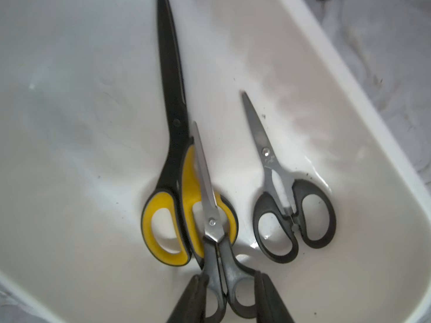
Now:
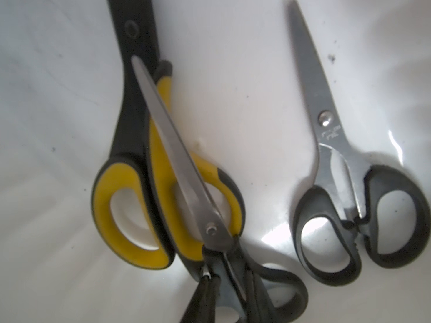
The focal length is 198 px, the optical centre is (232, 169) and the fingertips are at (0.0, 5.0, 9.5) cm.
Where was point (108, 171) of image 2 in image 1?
[154, 197]
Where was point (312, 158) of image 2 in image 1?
[261, 174]
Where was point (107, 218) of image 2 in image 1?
[149, 231]
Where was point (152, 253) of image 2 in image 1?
[176, 255]
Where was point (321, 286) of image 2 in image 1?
[275, 264]
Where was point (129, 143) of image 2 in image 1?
[168, 179]
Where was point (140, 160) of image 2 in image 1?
[173, 189]
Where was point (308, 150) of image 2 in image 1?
[258, 170]
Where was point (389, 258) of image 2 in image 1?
[316, 242]
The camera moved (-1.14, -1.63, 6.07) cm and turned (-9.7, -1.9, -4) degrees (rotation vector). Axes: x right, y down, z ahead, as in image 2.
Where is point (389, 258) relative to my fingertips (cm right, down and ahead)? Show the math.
Match in image 1: (316, 242)
Lens distortion: small
Corrected for the turn = (316, 242) rotated by (9.7, 1.9, 4) degrees = (316, 212)
Disparity in x = 316 - 389 = -73 px
Pixels from centre = 316 - 232 = 84 px
Depth = (focal length * move right - pixels from centre * move ahead) / disparity = (198 * (-1.14) - 84 * 6.07) / (-73) = (-225.72 - 509.88) / (-73) = -735.6 / (-73) = 10.1 cm
Right of the camera: about 8.1 cm
Down from the camera: about 4.3 cm
Offset = (right, down, depth) - fingertips = (8.1, 4.3, 10.1) - (0.0, 5.0, 9.5) = (8.1, -0.7, 0.6) cm
Would closing now pinch that exact spot? no
